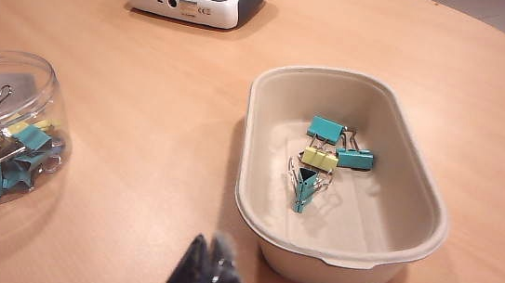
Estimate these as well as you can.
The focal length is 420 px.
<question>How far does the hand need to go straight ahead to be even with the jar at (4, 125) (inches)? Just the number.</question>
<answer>5.7</answer>
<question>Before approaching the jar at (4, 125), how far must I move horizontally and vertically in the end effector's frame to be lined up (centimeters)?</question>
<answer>left 14.4; down 8.1</answer>
